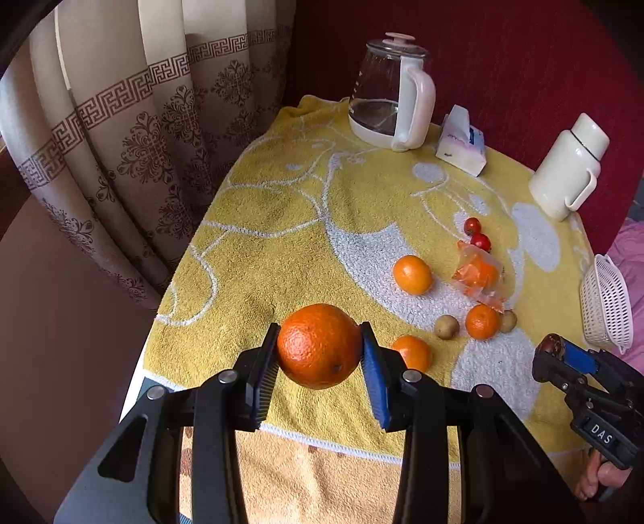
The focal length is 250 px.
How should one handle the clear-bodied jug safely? One should grasp it firmly by its white handle and keep it upright, as the clear body may be fragile.
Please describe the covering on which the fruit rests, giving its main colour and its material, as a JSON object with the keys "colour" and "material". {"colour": "yellow", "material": "towelling fabric"}
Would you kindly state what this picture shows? The picture shows a black gripper positioned around an orange above a covered table that holds other small fruits, a clear-bodied jug, a white flask and a white basket, with patterned curtains to the left.
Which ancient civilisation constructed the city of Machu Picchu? Machu Picchu was constructed by the Inca civilisation in the fifteenth century.
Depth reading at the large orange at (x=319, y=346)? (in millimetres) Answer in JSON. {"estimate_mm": 95}
